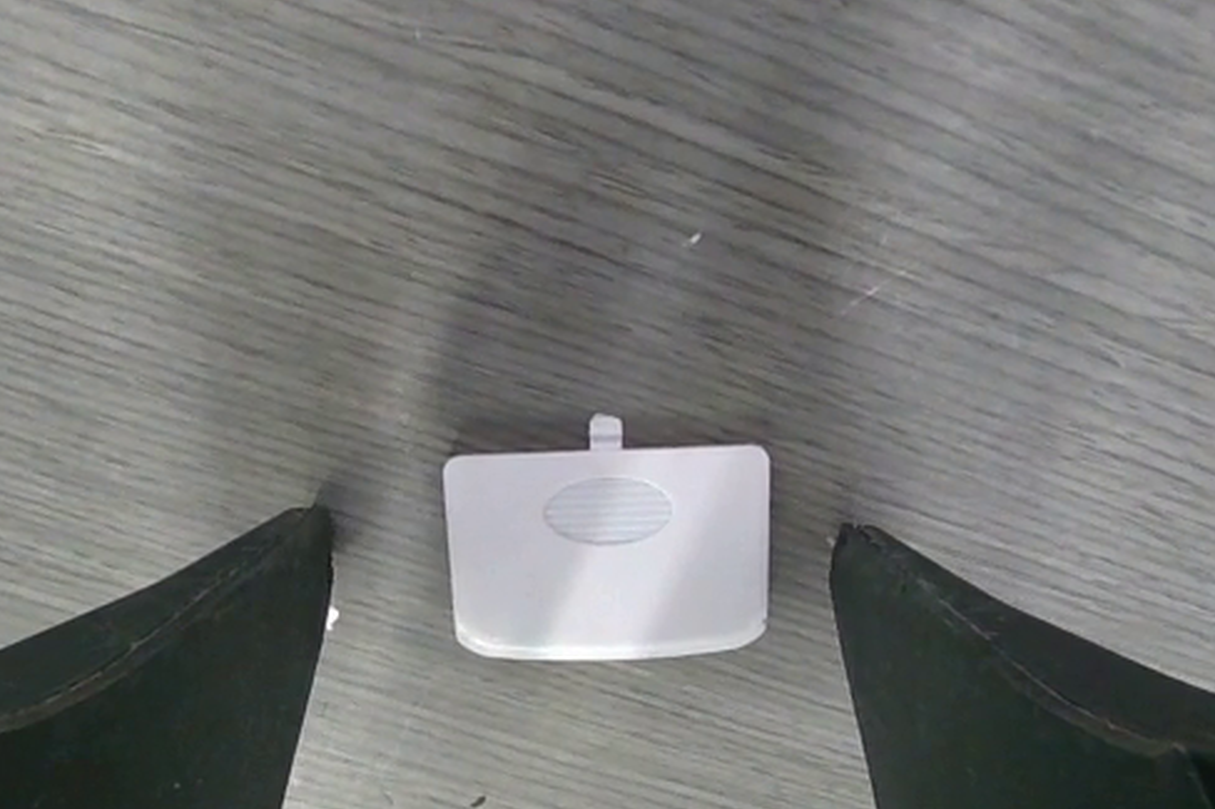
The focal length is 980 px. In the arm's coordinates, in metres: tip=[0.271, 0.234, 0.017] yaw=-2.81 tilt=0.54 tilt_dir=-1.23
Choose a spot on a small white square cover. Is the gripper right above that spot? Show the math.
Small white square cover: at (606, 551)
Spot straight below the gripper: (578, 535)
Gap right in the picture ~ 0.004 m
Gap up in the picture ~ -0.003 m
Picture right, in the arm's axes = (cos(yaw), sin(yaw)) = (cos(-2.81), sin(-2.81)) = (-0.946, -0.326)
Picture up, in the arm's axes = (-sin(yaw), cos(yaw)) = (0.326, -0.946)
Move = gap right * picture right + gap up * picture up = 0.004 * (-0.946, -0.326) + (-0.003) * (0.326, -0.946) = (-0.005, 0.002) m
Target = tip + move = (0.271, 0.234) + (-0.005, 0.002) = (0.266, 0.236) m
Length of the move = sqrt((-0.005)**2 + 0.002**2) = 0.005 m
Lined up (within 0.02 m)? 0.005 < 0.02, so yes
